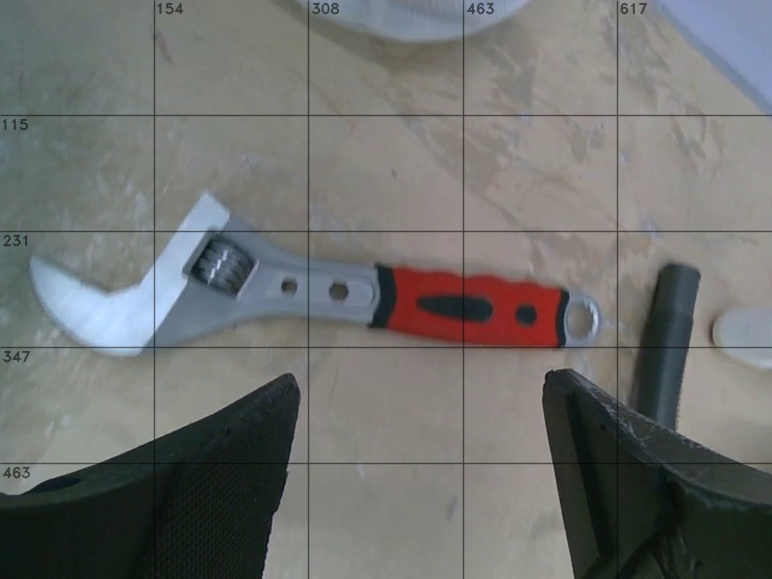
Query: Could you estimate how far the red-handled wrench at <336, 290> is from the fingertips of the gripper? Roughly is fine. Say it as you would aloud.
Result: nine centimetres
